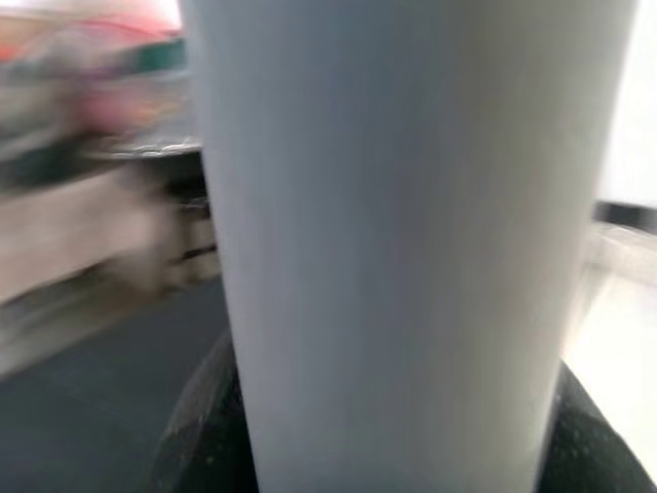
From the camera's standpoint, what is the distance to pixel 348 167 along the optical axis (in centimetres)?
4.8

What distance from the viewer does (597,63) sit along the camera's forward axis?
46 millimetres

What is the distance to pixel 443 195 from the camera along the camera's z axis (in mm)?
48

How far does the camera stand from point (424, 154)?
4.6 cm

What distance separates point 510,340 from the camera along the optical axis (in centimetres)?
5.7

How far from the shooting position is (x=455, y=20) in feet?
0.14

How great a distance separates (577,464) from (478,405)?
1.8cm

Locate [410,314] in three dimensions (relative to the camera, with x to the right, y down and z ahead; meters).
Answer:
(0.011, 0.009, 0.054)

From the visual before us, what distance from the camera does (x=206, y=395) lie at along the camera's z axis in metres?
0.06

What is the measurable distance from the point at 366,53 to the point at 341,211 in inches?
0.69

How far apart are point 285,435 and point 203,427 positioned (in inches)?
0.47

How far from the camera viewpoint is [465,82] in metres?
0.04

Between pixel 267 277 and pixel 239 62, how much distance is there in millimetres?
27

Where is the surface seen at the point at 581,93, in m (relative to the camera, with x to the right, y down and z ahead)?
(0.029, -0.017, 0.047)

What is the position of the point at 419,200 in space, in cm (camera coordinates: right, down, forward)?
(1.1, -0.5, 4.8)

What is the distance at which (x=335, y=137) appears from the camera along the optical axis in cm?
4.7

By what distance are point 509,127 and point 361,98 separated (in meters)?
0.02

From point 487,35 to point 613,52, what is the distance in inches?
0.66

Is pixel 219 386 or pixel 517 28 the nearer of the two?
pixel 517 28
